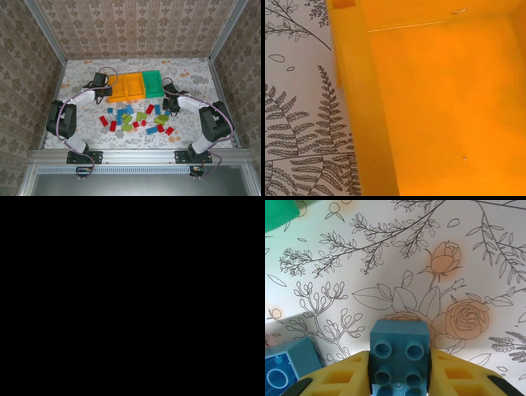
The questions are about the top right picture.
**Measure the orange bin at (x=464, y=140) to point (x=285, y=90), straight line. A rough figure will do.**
0.10 metres

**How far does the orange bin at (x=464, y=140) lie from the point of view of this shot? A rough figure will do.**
0.17 metres

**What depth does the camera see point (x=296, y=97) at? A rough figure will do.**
0.16 metres

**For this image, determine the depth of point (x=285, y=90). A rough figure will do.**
0.16 metres

